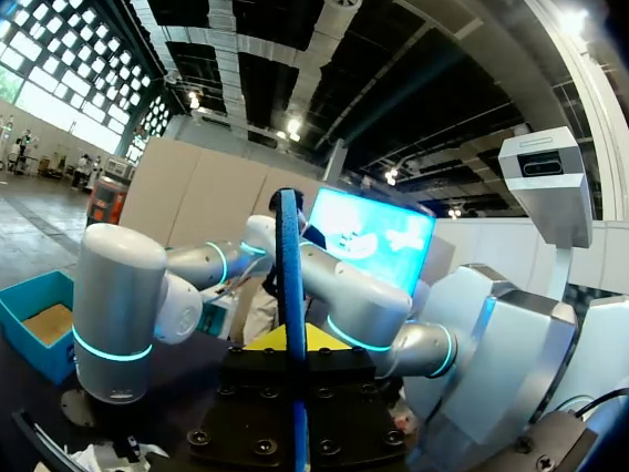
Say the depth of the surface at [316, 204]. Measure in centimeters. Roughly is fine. 202
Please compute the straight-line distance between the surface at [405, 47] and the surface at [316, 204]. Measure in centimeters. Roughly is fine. 285
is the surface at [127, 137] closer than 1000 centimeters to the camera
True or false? true
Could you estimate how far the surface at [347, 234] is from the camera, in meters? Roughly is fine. 1.91
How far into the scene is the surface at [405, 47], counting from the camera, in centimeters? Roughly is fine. 240
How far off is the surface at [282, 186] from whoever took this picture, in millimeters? 2172
